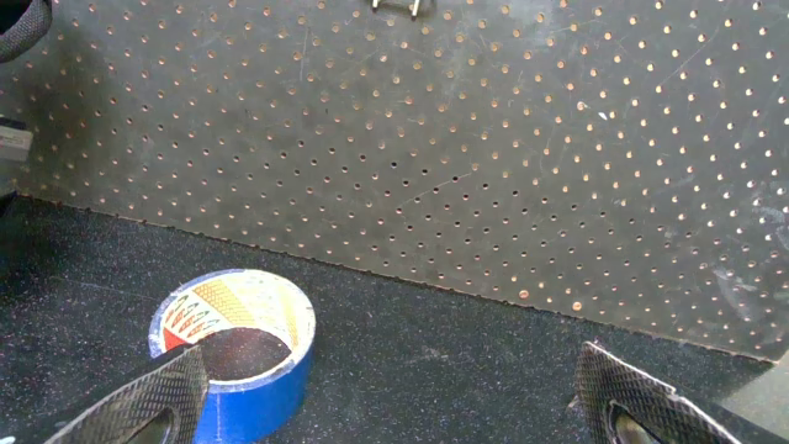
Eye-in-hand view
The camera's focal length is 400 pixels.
<question>Assuming the camera doesn't move, which way should the pegboard @ (519, 152) be pushed sideways so it sits in the horizontal centre of the image? Answer in JSON.</question>
<answer>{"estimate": "left"}</answer>
<question>in the image, relative to the tape roll @ (242, 300), is the pegboard @ (519, 152) left or right? Answer in JSON.</question>
<answer>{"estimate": "right"}</answer>
<question>moving the gripper 20 cm forward: do the fingertips end up short of the tape roll @ (242, 300)? Answer in JSON.</question>
<answer>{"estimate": false}</answer>
